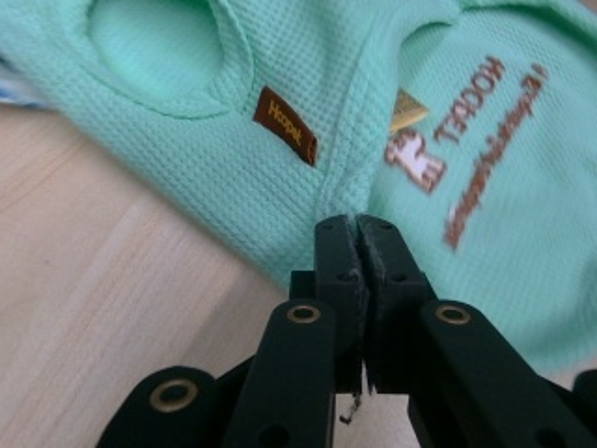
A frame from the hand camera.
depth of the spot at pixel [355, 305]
Depth: 7.6 cm.
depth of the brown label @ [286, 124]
11.9 cm from the camera.
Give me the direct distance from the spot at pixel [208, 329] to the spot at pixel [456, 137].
Somewhere around 10.1 cm.
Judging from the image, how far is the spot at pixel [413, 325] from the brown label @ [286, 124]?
It comes to 7.1 cm.
